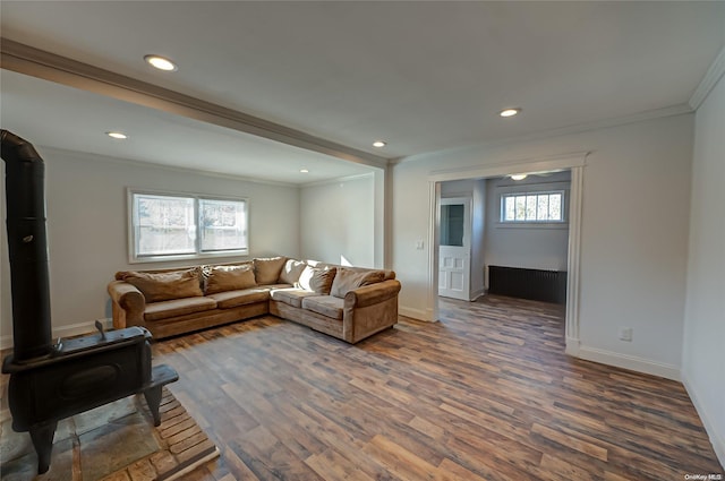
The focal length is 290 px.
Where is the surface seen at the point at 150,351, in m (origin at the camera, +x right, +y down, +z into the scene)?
(-1.46, 0.77, 2.03)

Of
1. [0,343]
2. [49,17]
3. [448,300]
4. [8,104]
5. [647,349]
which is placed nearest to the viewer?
[49,17]

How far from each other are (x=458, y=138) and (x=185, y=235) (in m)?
4.49

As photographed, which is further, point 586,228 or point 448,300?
point 448,300

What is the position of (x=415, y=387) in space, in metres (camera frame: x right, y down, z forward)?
(0.46, 1.30, 2.59)

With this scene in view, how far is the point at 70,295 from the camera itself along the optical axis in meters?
3.84

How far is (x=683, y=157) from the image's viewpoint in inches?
104

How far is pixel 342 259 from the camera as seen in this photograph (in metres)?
5.93

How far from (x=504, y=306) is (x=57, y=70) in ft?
20.0

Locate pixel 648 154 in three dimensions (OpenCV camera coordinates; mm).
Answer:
(2703, -814, 2783)

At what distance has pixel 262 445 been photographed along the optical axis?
1.90 m

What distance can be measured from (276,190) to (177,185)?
1868mm

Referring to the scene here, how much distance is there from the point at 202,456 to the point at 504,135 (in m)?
3.98

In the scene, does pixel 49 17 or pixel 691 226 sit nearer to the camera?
pixel 49 17

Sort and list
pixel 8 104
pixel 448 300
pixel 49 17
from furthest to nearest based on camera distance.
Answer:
pixel 448 300, pixel 8 104, pixel 49 17

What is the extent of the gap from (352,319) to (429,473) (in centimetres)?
191

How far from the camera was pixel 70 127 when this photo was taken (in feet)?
9.42

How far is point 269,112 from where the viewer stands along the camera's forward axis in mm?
2781

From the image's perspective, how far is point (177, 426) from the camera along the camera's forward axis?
6.68ft

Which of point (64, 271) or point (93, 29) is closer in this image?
point (93, 29)

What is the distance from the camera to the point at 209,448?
5.98 ft

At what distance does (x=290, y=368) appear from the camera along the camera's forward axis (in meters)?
2.94

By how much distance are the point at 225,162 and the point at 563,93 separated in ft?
13.7
